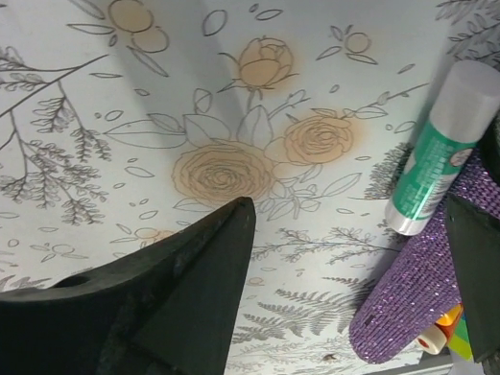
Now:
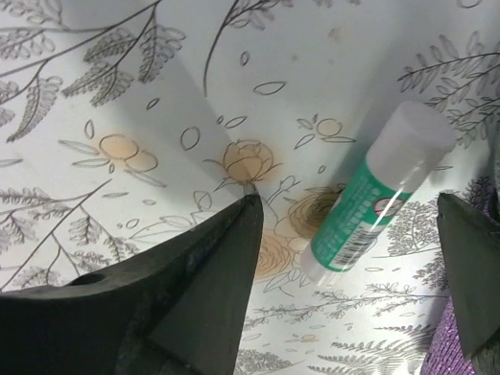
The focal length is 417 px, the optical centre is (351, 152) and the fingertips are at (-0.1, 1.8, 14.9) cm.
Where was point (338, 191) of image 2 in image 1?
[341, 117]
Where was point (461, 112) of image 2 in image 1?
[478, 55]
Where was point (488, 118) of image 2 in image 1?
[499, 66]
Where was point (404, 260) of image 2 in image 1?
[375, 205]
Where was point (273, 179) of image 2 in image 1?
[283, 91]
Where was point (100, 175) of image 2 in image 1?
[95, 47]
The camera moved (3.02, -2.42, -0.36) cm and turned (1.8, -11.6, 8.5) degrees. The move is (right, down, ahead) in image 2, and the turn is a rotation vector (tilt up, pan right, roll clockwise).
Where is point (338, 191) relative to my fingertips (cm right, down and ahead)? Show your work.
Same point in image 1: (341, 117)
Lens distortion: small
With the camera's turn undone = (341, 117) rotated by (-1.8, 11.6, -8.5) degrees = (422, 125)
Shift in x = 422 - 338 = 84 px
Pixels from centre = 422 - 351 = 71 px
Depth = (focal length * move right - pixels from centre * move ahead) / shift = (417 * 3.02 - 71 * (-0.36)) / 84 = (1259.34 - (-25.56)) / 84 = 1284.9 / 84 = 15.3 cm
Right of the camera = (x - centre x) * depth / focal length = (338 - 351) * 15.3 / 417 = -0.5 cm
Down from the camera = (y - centre y) * depth / focal length = (191 - 152) * 15.3 / 417 = 1.4 cm
From the fingertips = (right, down, depth) - fingertips = (-0.5, 1.4, 15.3) - (-0.1, 1.8, 14.9) = (-0.4, -0.4, 0.4) cm
Between the fingers? maybe
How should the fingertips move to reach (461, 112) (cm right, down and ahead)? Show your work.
Same point in image 1: (478, 55)
Lens distortion: small
With the camera's turn undone = (478, 55) rotated by (-1.8, 11.6, -8.5) degrees = (559, 36)
Shift in x = 559 - 461 = 98 px
Pixels from centre = 559 - 351 = 208 px
Depth = (focal length * move right - pixels from centre * move ahead) / shift = (417 * 3.02 - 208 * (-0.36)) / 98 = (1259.34 - (-74.88)) / 98 = 1334.22 / 98 = 13.6 cm
Right of the camera = (x - centre x) * depth / focal length = (461 - 351) * 13.6 / 417 = 3.6 cm
Down from the camera = (y - centre y) * depth / focal length = (112 - 152) * 13.6 / 417 = -1.3 cm
From the fingertips = (right, down, depth) - fingertips = (3.6, -1.3, 13.6) - (-0.1, 1.8, 14.9) = (3.7, -3.1, -1.3) cm
Between the fingers? no
